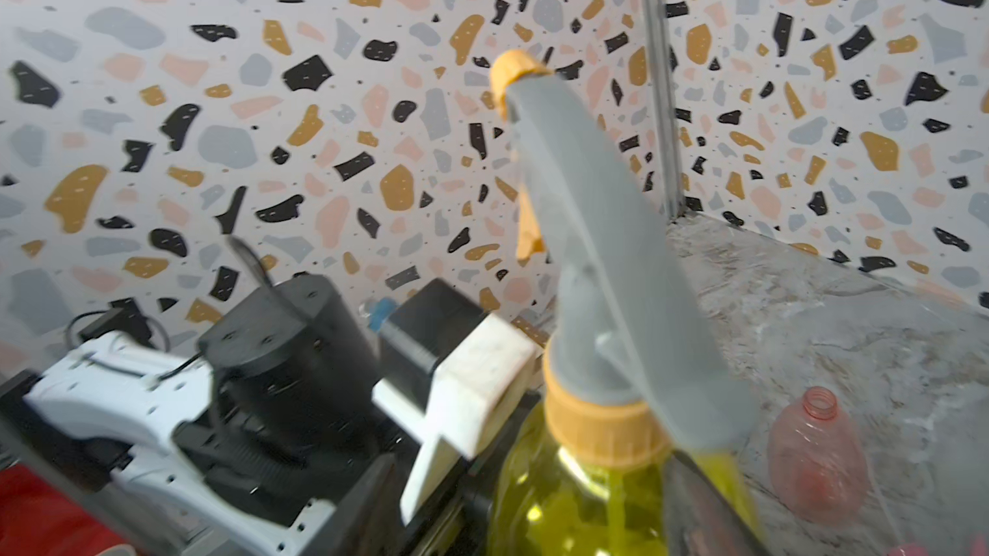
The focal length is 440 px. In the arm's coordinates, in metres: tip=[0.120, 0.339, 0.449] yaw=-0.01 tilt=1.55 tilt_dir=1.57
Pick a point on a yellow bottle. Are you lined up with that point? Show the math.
Yellow bottle: at (579, 536)
Where the gripper would land if lowered vertically: (559, 534)
Offset right in the picture ≈ 0.005 m
Offset up in the picture ≈ -0.001 m
Picture right, in the arm's axes = (cos(yaw), sin(yaw)) = (cos(-0.01), sin(-0.01)) = (1.000, -0.010)
Picture up, in the arm's axes = (-sin(yaw), cos(yaw)) = (0.010, 1.000)
Move = offset right × picture right + offset up × picture up = 0.005 × (1.000, -0.010) + (-0.001) × (0.010, 1.000) = (0.005, -0.001) m
Goal = tip + move = (0.120, 0.339) + (0.005, -0.001) = (0.125, 0.338) m
Length of the move = √(0.005² + (-0.001)²) = 0.005 m
Lined up (within 0.02 m)? 0.005 < 0.02, so yes
